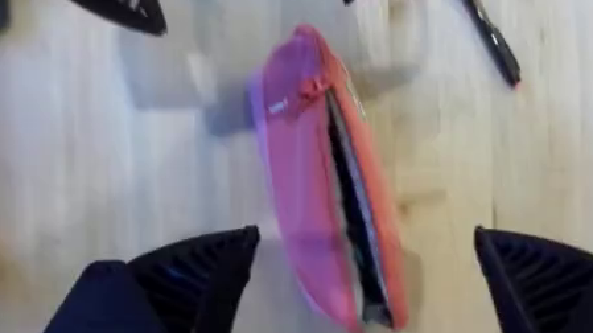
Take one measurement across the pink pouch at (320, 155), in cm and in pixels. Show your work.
Real span ~ 20.3 cm
Edge pixels: (290, 39), (363, 320)
Span in pixels = sqrt((363 - 290)**2 + (320 - 39)**2) = 290 px
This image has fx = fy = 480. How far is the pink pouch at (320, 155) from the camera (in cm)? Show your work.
Depth = focal length * real span / span in pixels = 480 * 20.3 / 290 = 33.6 cm
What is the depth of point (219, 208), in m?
0.380
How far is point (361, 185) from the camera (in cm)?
31.0
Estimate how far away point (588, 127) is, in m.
0.452
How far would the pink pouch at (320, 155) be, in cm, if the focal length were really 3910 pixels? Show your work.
Depth = focal length * real span / span in pixels = 3910 * 20.3 / 290 = 273.7 cm
